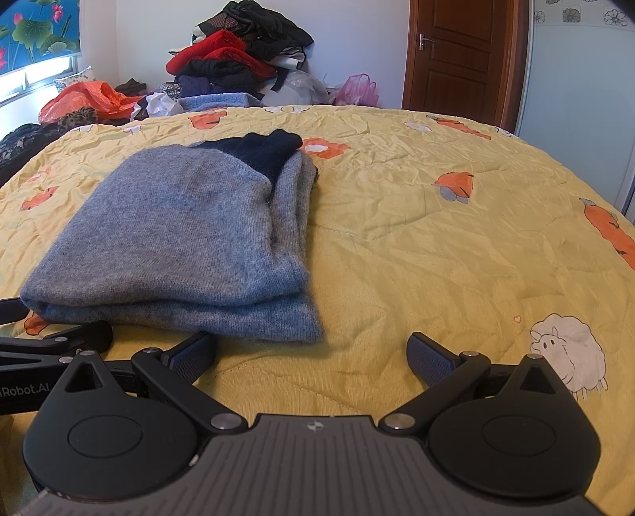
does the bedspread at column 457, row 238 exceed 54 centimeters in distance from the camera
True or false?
False
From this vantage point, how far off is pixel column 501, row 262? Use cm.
Roughly 19.1 centimeters
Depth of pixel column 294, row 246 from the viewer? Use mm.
Roughly 162 millimeters
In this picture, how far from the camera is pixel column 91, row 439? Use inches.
Roughly 1.5 inches
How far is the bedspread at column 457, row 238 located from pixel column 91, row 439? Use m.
Roughly 0.246 meters
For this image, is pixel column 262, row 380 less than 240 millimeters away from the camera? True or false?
True
